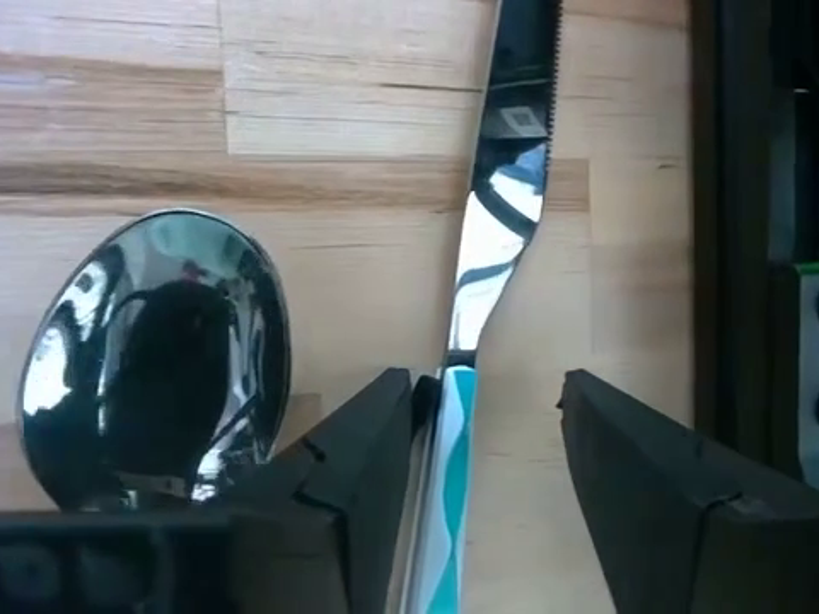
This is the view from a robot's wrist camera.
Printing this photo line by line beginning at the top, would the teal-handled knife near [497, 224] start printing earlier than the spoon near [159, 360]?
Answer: yes
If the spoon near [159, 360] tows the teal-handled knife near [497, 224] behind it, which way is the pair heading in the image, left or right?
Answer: left
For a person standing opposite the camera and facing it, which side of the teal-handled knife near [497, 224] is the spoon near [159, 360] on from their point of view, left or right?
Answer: right
